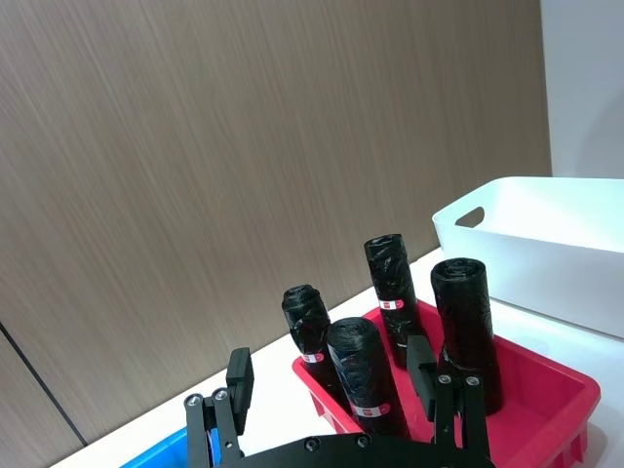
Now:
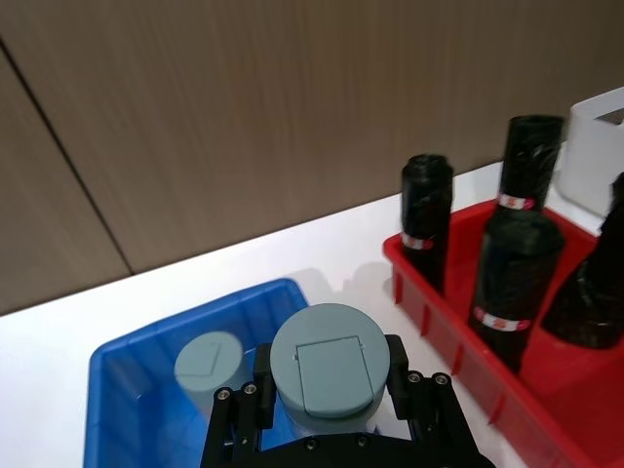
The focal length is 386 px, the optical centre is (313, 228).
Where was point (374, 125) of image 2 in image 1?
[284, 262]
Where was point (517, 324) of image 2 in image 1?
[379, 409]
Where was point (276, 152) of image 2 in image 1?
[204, 302]
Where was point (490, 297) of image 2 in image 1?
[350, 391]
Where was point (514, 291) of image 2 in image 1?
[359, 382]
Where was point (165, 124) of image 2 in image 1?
[102, 301]
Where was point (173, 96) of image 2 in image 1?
[106, 277]
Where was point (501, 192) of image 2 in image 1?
[379, 298]
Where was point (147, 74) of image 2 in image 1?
[83, 266]
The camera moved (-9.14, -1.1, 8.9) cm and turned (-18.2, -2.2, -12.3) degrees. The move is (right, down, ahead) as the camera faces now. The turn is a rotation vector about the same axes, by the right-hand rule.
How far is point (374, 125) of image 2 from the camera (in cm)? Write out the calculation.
Match in image 1: (284, 262)
Lens distortion: small
Corrected for the turn = (284, 262) rotated by (18.2, 2.2, 12.3) degrees = (305, 133)
Disparity in x = 305 - 374 = -69 px
Pixels from centre = 305 - 313 = -8 px
Depth = (focal length * move right - pixels from centre * move ahead) / disparity = (386 * (-9.14) - (-8) * 8.9) / (-69) = (-3528.04 - (-71.2)) / (-69) = -3456.84 / (-69) = 50.1 cm
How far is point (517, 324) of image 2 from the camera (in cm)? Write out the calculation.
Match in image 1: (379, 409)
Lens distortion: small
Corrected for the turn = (379, 409) rotated by (18.2, 2.2, 12.3) degrees = (363, 286)
Disparity in x = 363 - 517 = -154 px
Pixels from centre = 363 - 313 = 50 px
Depth = (focal length * move right - pixels from centre * move ahead) / disparity = (386 * (-9.14) - 50 * 8.9) / (-154) = (-3528.04 - 445) / (-154) = -3973.04 / (-154) = 25.8 cm
